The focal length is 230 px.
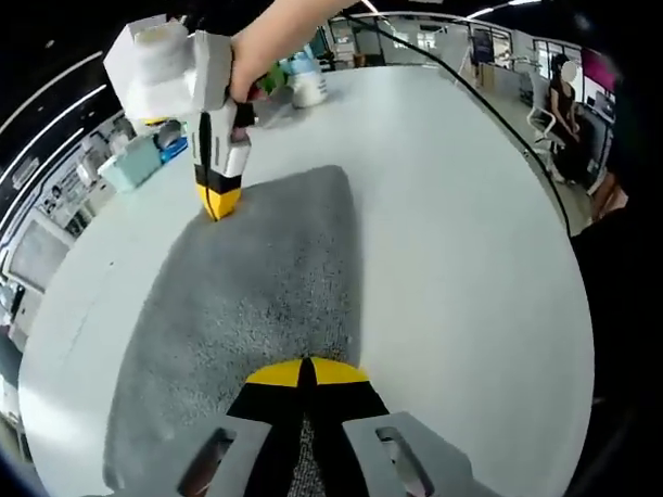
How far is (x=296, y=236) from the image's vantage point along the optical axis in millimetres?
167

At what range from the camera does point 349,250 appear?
0.17m

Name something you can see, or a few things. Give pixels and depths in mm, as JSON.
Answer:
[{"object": "white table", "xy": [456, 207], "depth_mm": 185}, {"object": "teal box", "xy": [141, 161], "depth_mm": 469}, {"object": "grey towel", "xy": [260, 284], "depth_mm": 144}]

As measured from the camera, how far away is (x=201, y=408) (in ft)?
0.30

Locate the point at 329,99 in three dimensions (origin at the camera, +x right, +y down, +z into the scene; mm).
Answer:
(1, -411, 538)

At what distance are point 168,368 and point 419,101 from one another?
615 millimetres

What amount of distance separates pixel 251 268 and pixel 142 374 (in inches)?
4.87

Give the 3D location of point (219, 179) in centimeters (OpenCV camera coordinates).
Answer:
(-9.8, -6.2, 18.1)

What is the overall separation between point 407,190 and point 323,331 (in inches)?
6.18

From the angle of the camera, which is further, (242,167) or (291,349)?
(242,167)

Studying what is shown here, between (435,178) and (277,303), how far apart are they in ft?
0.65

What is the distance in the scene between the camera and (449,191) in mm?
200

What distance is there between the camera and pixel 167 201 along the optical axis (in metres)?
0.33

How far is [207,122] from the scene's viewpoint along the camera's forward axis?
0.16 meters

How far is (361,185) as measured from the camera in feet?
0.75

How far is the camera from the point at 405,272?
0.15 metres

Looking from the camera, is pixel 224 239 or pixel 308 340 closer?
pixel 308 340

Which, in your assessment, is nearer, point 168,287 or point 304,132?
point 168,287
